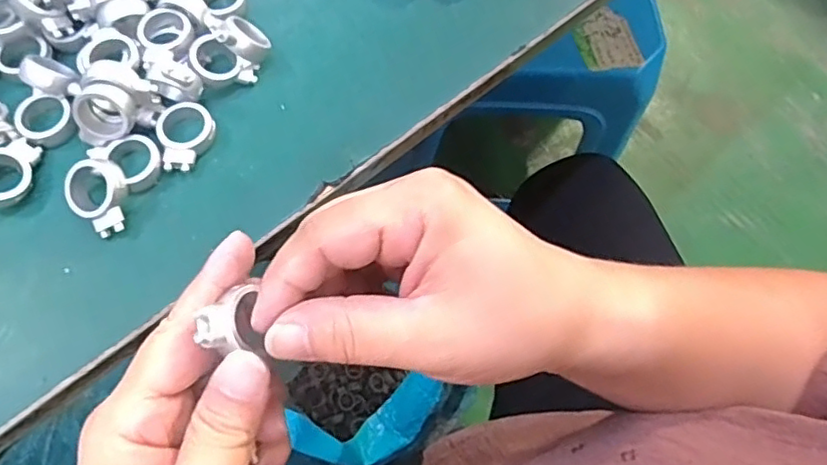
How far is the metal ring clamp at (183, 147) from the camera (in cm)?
27.8
